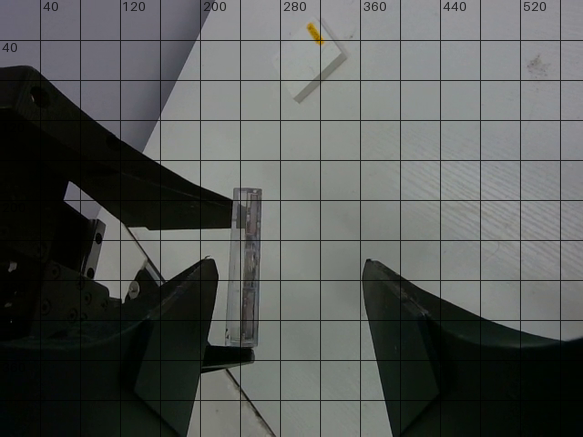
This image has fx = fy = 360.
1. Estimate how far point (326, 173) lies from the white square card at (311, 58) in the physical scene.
Approx. 14 centimeters.
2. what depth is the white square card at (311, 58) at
Approx. 42 centimeters.
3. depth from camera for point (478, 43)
Approx. 32 centimeters.
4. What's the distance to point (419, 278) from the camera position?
Approx. 32 centimeters.
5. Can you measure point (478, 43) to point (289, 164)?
Approx. 23 centimeters.
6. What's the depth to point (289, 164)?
Approx. 43 centimeters.
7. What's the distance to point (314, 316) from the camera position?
Approx. 38 centimeters.
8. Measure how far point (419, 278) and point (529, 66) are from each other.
Approx. 20 centimeters.
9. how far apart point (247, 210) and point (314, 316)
Approx. 25 centimeters.
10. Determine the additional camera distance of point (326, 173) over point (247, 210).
Approx. 24 centimeters.
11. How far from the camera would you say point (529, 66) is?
Approx. 30 centimeters.
